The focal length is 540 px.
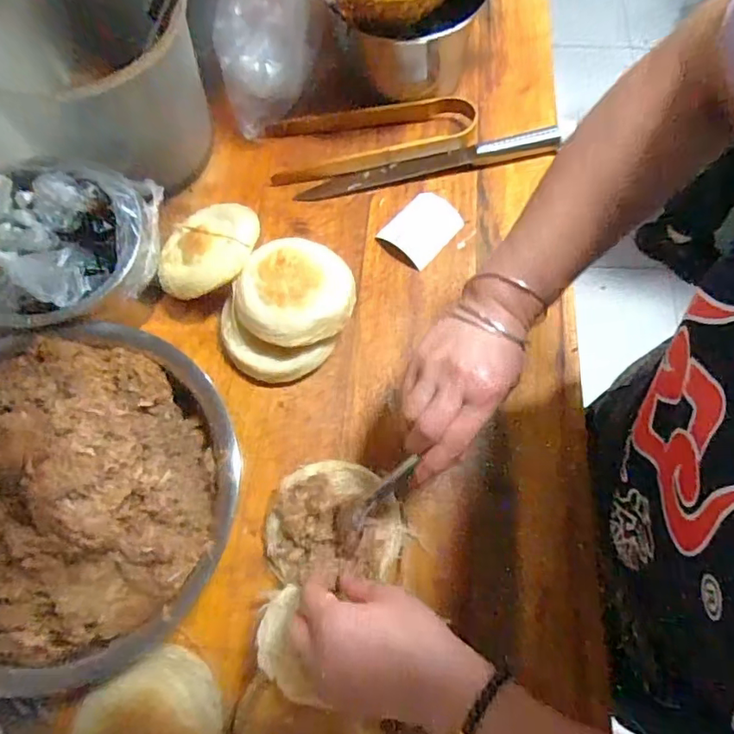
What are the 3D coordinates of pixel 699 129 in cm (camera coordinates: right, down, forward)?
(18.6, -13.3, 30.2)

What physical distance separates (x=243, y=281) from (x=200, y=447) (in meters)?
0.16

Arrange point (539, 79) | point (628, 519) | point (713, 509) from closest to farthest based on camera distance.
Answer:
point (713, 509), point (628, 519), point (539, 79)

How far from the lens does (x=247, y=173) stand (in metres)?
0.62

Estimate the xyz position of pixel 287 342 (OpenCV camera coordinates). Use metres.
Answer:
(-0.074, -0.023, 0.507)

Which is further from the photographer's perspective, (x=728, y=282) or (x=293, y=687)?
(x=293, y=687)

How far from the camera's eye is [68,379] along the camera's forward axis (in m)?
0.45

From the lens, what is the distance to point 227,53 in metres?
0.65

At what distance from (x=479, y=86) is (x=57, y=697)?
2.436 ft

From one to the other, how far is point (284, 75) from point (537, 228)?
37.6cm

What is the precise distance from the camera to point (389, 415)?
0.54 meters

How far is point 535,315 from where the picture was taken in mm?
407

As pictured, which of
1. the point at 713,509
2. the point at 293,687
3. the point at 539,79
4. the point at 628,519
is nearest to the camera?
the point at 713,509

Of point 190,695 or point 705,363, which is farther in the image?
point 190,695

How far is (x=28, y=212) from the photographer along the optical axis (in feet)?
1.68

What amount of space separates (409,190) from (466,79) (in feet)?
0.57

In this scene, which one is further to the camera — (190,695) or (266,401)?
(266,401)

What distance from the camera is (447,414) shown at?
0.39m

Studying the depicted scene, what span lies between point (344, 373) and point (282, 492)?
133 mm

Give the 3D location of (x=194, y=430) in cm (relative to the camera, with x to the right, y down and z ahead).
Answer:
(-15.4, 5.7, 48.3)

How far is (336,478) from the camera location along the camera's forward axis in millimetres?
500

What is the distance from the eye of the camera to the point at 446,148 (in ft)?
2.03

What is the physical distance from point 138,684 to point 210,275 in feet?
1.16
